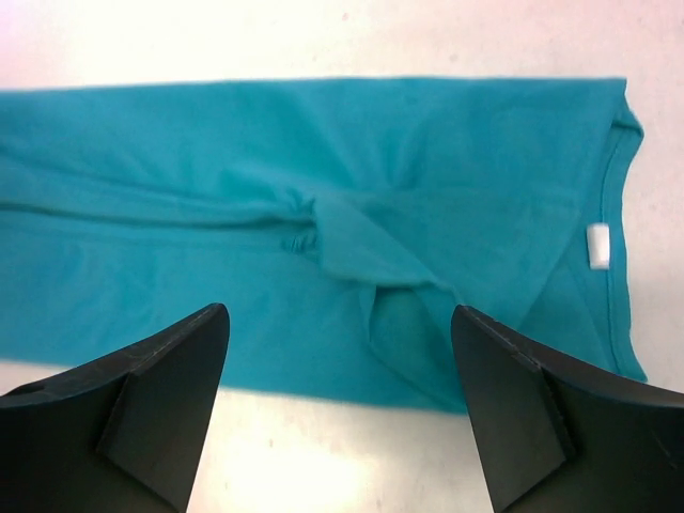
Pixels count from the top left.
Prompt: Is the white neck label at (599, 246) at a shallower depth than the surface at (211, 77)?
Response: Yes.

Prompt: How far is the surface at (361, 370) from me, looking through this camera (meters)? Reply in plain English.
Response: The z-distance from the camera to the surface at (361, 370) is 0.266m.

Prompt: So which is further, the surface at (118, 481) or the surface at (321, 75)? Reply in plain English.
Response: Between the surface at (118, 481) and the surface at (321, 75), the object deeper in the scene is the surface at (321, 75).

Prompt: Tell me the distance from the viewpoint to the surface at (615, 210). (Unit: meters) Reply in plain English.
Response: The depth of the surface at (615, 210) is 0.266m.

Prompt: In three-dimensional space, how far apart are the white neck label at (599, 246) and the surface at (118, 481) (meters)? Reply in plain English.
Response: Measured point to point, the white neck label at (599, 246) and the surface at (118, 481) are 0.279m apart.

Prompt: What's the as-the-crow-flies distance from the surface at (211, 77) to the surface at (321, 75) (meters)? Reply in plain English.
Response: The vector from the surface at (211, 77) to the surface at (321, 75) has a length of 0.083m.

